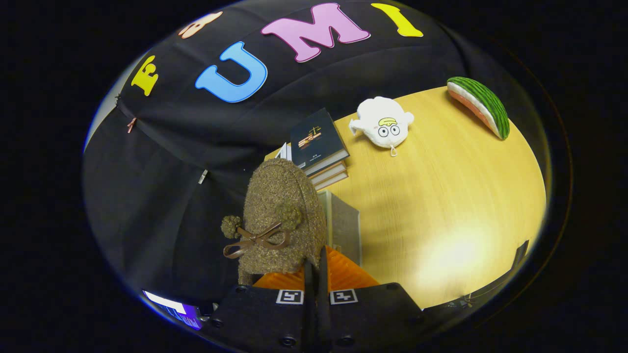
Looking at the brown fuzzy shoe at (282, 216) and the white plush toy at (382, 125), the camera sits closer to the brown fuzzy shoe.
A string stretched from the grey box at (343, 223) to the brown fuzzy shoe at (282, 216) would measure 196 millimeters.
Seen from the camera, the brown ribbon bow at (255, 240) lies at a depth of 118 millimeters.
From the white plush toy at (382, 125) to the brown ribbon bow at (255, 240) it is 429 millimeters.
